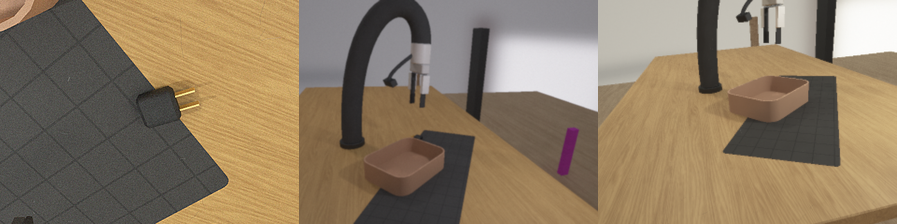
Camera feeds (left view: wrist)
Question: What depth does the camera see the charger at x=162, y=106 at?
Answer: 9.7 inches.

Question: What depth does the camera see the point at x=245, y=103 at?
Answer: 10.2 inches.

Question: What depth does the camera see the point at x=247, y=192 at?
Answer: 11.9 inches.

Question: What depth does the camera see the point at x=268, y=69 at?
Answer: 9.6 inches.

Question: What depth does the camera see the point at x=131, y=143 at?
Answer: 11.1 inches.

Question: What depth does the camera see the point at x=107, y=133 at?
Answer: 11.0 inches.

